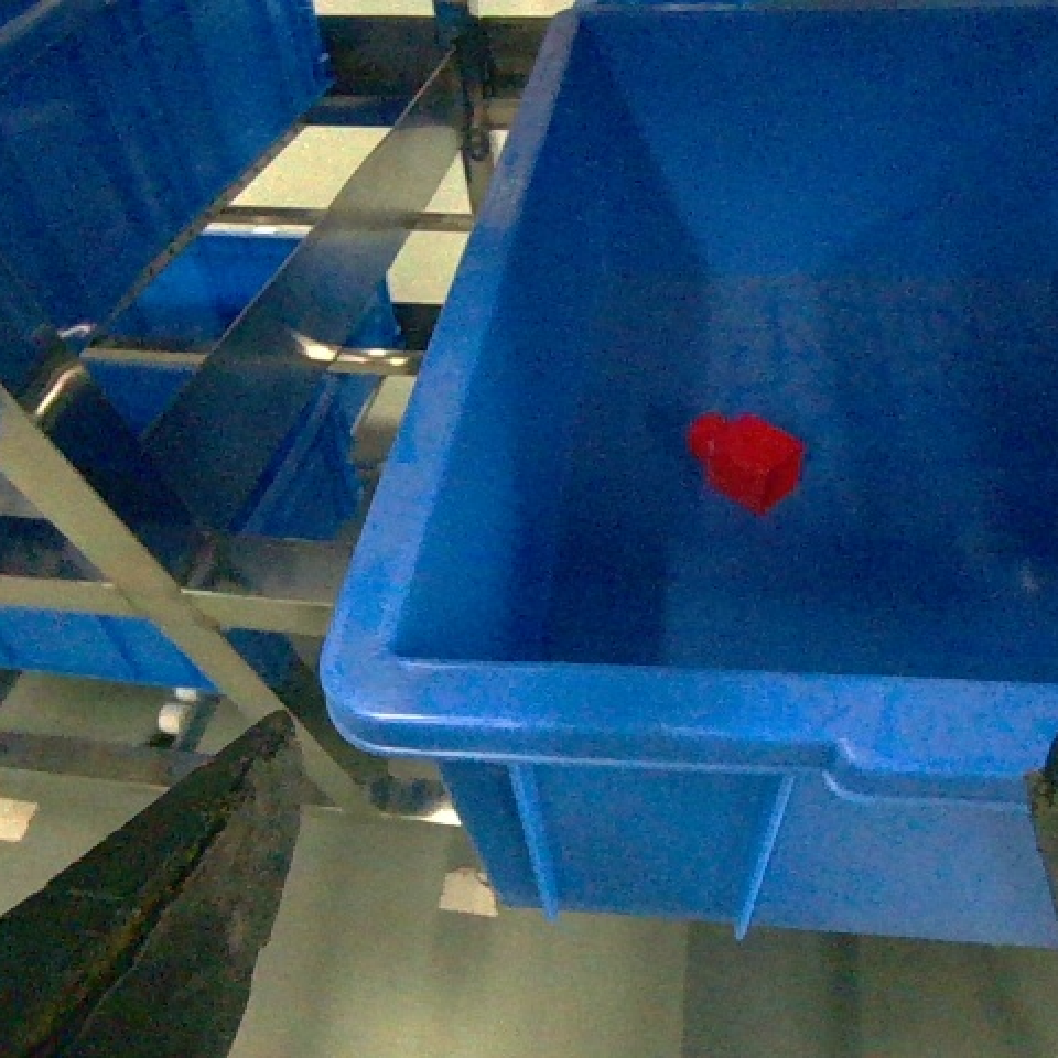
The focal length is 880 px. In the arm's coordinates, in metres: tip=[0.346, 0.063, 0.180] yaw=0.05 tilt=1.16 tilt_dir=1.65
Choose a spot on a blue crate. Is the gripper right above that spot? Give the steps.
Blue crate: at (750, 728)
Where the gripper would land: (662, 1041)
Offset right in the picture ≈ 0.019 m
Offset up in the picture ≈ 0.038 m
Picture right, in the arm's axes = (cos(yaw), sin(yaw)) = (cos(0.05), sin(0.05)) = (0.999, 0.050)
Picture up, in the arm's axes = (-sin(yaw), cos(yaw)) = (-0.050, 0.999)
Move = offset right · picture right + offset up · picture up = 0.019 · (0.999, 0.050) + 0.038 · (-0.050, 0.999) = (0.017, 0.039) m
Goal = tip + move = (0.346, 0.063) + (0.017, 0.039) = (0.363, 0.102) m
Length of the move = √(0.017² + 0.039²) = 0.043 m
Lined up (within 0.02 m)? 0.043 ≥ 0.02, so no
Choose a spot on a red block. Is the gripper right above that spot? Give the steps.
Red block: at (748, 459)
Where the gripper would land: (662, 1041)
Offset right in the picture ≈ 0.050 m
Offset up in the picture ≈ 0.262 m
Picture right, in the arm's axes = (cos(yaw), sin(yaw)) = (cos(0.05), sin(0.05)) = (0.999, 0.050)
Picture up, in the arm's axes = (-sin(yaw), cos(yaw)) = (-0.050, 0.999)
Move = offset right · picture right + offset up · picture up = 0.050 · (0.999, 0.050) + 0.262 · (-0.050, 0.999) = (0.037, 0.264) m
Goal = tip + move = (0.346, 0.063) + (0.037, 0.264) = (0.383, 0.327) m
Length of the move = √(0.037² + 0.264²) = 0.267 m
Lined up (within 0.02 m)? 0.267 ≥ 0.02, so no
